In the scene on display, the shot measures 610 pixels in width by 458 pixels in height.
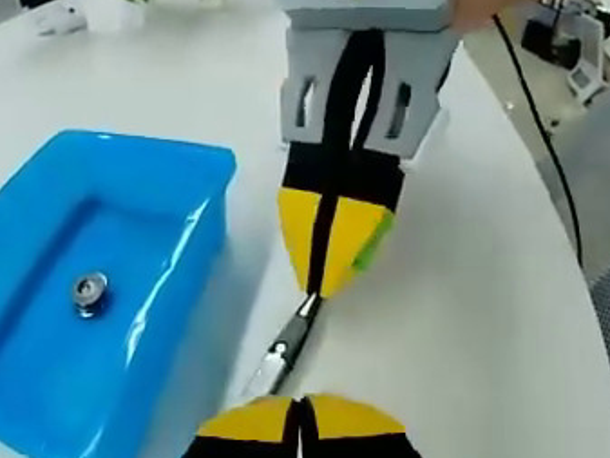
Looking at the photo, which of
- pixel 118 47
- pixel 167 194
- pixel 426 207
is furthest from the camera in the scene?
pixel 118 47

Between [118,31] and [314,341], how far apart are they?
0.62 m

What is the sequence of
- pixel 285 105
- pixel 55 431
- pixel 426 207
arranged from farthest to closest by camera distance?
pixel 426 207 → pixel 285 105 → pixel 55 431

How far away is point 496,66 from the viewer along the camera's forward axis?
3.05 m

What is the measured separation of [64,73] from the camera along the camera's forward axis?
0.40 meters

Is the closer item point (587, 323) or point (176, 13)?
point (587, 323)

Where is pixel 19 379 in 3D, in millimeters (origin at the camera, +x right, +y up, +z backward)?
(-137, -73, -136)

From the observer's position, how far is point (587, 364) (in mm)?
174

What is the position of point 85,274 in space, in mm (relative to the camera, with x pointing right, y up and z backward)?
(-112, -23, -172)

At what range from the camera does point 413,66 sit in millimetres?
155

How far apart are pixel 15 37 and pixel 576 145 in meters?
0.98

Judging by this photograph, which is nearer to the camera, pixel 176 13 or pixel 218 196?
pixel 218 196

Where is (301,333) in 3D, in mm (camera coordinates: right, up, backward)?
(-2, -49, -174)

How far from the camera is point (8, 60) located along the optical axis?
45.1 centimetres

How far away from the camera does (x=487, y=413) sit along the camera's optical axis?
15.5 cm

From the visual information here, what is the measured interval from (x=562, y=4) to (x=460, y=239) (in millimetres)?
5529

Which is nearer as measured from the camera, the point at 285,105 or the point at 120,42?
the point at 285,105

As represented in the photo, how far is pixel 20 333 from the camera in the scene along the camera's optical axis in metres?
0.15

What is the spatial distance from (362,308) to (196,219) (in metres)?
0.10

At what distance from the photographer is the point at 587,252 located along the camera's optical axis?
0.27 metres

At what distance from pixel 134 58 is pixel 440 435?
0.51 meters

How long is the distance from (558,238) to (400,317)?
6.55 inches

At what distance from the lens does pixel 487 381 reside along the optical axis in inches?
6.63
